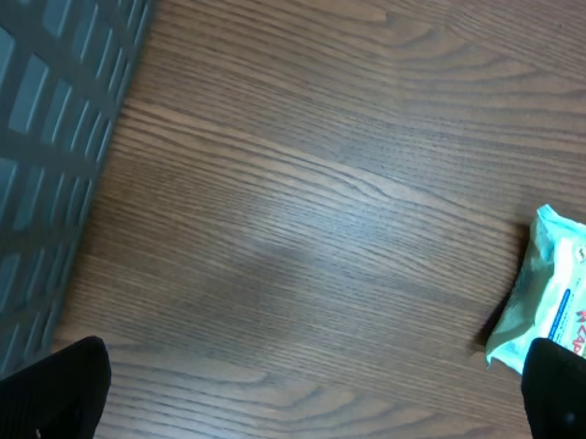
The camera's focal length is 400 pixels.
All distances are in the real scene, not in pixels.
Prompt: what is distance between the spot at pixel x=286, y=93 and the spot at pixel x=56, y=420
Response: About 255 millimeters

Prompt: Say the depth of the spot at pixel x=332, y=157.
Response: About 293 millimeters

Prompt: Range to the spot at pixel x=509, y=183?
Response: About 303 millimeters

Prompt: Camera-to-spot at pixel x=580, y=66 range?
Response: About 309 millimeters

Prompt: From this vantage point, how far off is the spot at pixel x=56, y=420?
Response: About 74 millimeters

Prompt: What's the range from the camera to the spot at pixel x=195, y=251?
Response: About 285 millimeters

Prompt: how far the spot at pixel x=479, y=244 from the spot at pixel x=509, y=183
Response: About 54 millimeters

